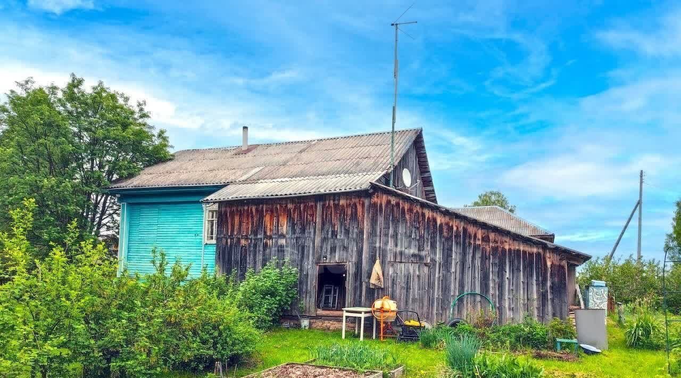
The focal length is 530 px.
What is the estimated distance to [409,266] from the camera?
15.0 m

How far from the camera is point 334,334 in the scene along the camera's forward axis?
48.2 feet

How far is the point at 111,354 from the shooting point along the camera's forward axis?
8.10 m

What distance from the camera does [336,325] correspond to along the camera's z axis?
50.2 feet

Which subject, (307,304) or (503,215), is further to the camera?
(503,215)

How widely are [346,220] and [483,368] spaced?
767cm

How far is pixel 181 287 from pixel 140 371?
5.37 ft

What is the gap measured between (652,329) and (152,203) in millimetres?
17109

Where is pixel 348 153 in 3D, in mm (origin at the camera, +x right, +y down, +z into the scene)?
(275, -1280, 19047)

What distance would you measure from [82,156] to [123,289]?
16.0 metres

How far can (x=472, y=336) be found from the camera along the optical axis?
9.98 m

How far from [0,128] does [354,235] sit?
17.9 meters

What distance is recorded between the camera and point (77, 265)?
8.59 meters

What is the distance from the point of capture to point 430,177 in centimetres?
2138

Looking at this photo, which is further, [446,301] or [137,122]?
[137,122]

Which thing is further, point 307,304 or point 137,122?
point 137,122

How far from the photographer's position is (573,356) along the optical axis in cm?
1152

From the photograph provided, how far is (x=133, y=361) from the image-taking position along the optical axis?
7.72 m

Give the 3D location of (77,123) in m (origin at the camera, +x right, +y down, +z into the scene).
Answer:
(-10.80, -2.68, 21.97)

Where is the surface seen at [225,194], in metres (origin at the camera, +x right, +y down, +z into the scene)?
(-3.69, 0.18, 17.19)

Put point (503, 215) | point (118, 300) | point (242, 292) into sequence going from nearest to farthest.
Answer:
point (118, 300) < point (242, 292) < point (503, 215)

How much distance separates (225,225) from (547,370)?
1088 cm

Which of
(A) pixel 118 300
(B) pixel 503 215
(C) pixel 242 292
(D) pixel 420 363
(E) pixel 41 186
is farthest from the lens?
(B) pixel 503 215
